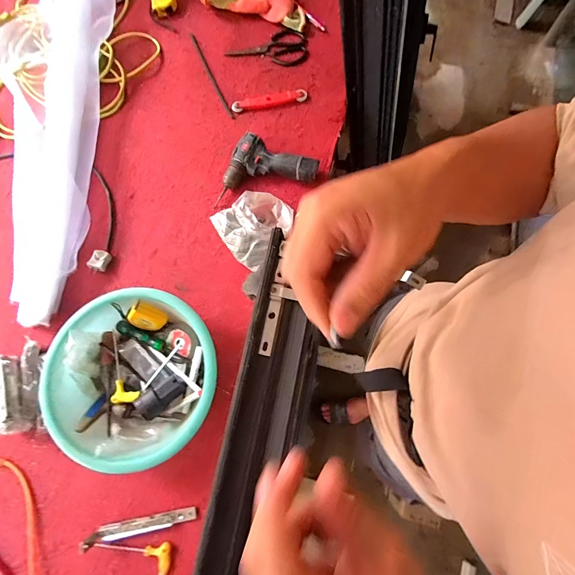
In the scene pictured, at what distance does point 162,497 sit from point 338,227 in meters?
0.667

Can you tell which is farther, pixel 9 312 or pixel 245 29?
pixel 245 29

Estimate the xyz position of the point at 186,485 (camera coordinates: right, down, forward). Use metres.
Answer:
(-0.199, 0.391, 0.615)

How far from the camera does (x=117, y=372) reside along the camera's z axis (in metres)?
0.636

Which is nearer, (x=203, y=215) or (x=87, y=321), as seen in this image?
(x=87, y=321)

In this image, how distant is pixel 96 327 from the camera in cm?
63.5

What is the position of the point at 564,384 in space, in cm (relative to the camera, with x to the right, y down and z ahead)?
(19.4, 6.8, 21.8)

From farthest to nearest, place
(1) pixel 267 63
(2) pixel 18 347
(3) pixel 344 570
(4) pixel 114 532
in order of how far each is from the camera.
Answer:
(1) pixel 267 63 → (2) pixel 18 347 → (4) pixel 114 532 → (3) pixel 344 570

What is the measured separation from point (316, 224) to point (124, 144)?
2.727 ft

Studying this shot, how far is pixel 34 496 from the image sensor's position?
620mm

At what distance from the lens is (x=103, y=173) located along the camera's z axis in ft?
2.584

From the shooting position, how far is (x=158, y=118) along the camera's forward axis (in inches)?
33.16

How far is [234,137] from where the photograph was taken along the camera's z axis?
802 mm

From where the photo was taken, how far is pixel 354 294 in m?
0.204

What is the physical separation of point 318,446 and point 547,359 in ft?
4.254

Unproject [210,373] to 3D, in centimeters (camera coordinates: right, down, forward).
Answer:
(-14.6, 16.2, 59.0)

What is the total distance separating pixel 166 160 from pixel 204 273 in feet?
1.077

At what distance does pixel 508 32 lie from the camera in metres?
2.014

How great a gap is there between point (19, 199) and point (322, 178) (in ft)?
2.341

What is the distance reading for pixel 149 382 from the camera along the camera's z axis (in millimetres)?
630

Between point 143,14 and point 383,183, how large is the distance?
1.140 metres

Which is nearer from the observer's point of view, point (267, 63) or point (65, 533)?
point (65, 533)

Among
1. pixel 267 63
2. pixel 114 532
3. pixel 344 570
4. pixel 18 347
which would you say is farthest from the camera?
pixel 267 63
